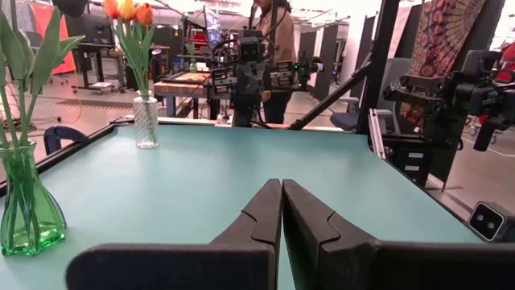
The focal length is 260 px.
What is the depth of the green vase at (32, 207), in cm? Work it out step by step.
Physical span: about 12.9 cm
Edges: (32, 142), (32, 254)
Apparent span = 254 - 142 = 112 px
Distance from the camera = focal length * physical span / apparent span = 260 * 12.9 / 112 = 29.9 cm
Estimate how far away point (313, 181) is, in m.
0.52
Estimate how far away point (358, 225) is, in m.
0.39
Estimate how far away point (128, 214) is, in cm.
38.2
